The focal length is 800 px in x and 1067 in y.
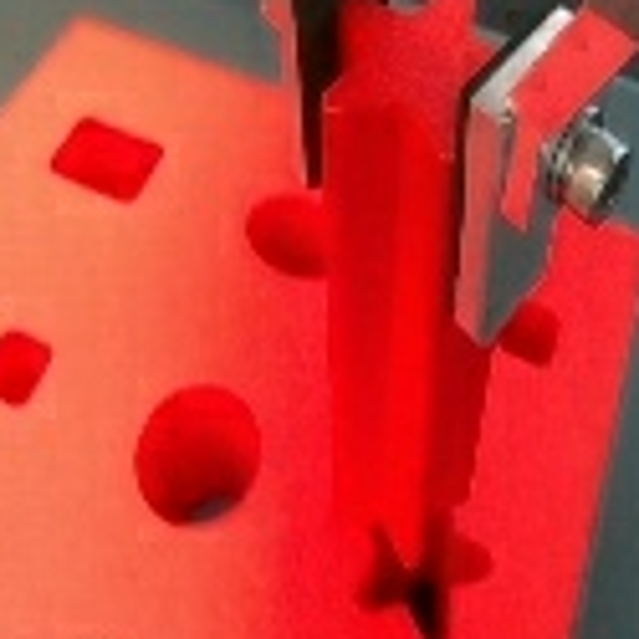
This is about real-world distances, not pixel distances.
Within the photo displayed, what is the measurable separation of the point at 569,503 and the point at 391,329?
97 mm

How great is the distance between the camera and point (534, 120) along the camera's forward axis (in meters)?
0.104

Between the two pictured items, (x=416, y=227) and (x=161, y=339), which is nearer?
(x=416, y=227)

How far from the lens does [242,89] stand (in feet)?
0.987

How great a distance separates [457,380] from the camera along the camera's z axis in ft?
0.496

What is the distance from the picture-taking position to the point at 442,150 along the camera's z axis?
11.7cm

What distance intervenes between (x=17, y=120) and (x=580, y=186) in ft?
0.787

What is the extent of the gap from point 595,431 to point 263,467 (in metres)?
0.096

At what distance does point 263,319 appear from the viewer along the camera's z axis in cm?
24.8

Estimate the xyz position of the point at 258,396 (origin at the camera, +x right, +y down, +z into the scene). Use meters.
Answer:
(-0.018, 0.017, 0.234)

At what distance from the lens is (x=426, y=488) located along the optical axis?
16.6cm

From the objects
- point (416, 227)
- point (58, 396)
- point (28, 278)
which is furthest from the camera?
point (28, 278)

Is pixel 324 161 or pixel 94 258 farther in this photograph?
pixel 94 258

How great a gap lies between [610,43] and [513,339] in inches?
6.37

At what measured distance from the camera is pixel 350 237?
0.459 feet

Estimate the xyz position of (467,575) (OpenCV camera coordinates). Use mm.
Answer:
(41, 53, 215)

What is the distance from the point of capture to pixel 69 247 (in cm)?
26.4

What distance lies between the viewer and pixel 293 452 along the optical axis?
0.225m

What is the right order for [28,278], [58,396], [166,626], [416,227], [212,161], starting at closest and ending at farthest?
[416,227] < [166,626] < [58,396] < [28,278] < [212,161]

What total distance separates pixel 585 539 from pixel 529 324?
0.204 ft

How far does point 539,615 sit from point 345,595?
0.165ft

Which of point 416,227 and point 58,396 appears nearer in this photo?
point 416,227

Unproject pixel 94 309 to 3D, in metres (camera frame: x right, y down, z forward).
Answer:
(-0.069, -0.002, 0.251)
